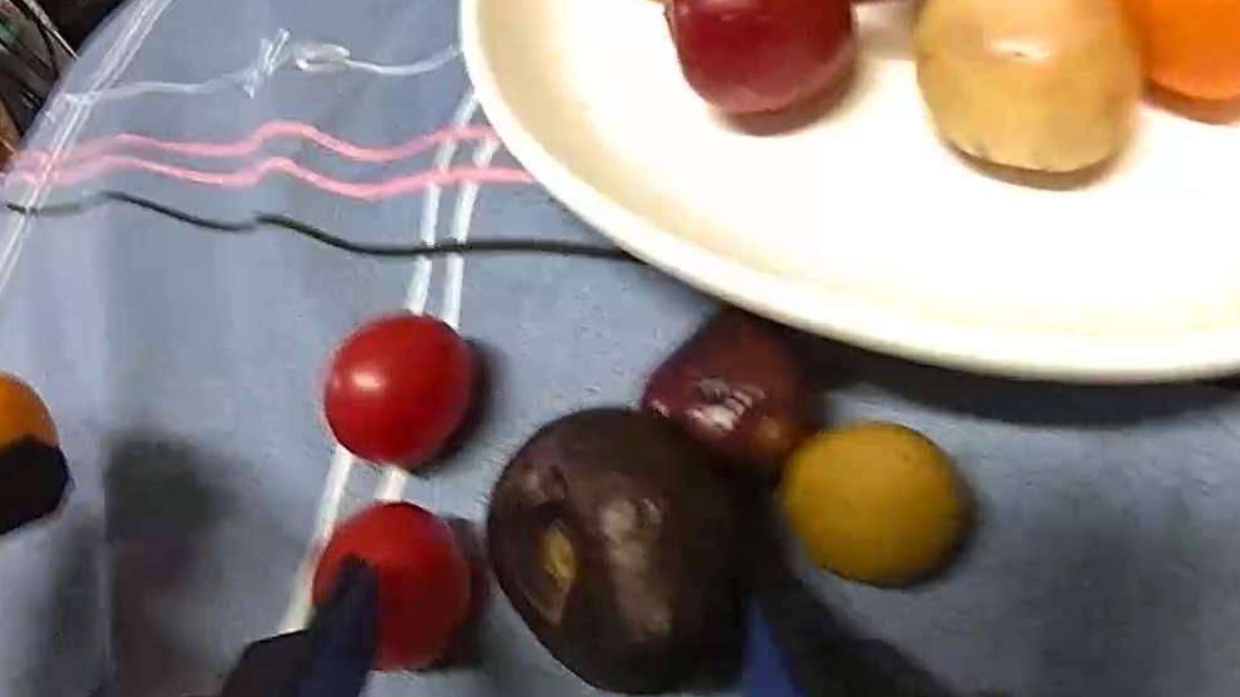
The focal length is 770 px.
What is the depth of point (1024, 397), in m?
0.111
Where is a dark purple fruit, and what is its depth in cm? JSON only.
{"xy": [620, 547], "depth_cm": 10.7}
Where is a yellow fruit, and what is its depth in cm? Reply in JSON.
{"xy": [872, 504], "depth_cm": 10.1}
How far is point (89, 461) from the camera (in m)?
0.215
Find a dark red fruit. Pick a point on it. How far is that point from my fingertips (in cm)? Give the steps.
Where the fingertips would meet: at (558, 586), depth ≈ 12.9 cm
Dark red fruit: at (726, 391), depth ≈ 11.7 cm
Ahead = object depth − fingertip depth = 11.7 − 12.9 = -1.2 cm
Right of the fingertips ≈ 2.6 cm
Down from the fingertips ≈ -3.4 cm
Straight-line distance = √(ahead² + right² + down²) = √((-1.2)² + 2.6² + (-3.4)²) = 4.4 cm
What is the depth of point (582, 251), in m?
0.162
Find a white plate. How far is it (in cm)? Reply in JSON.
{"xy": [813, 235], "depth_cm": 13.4}
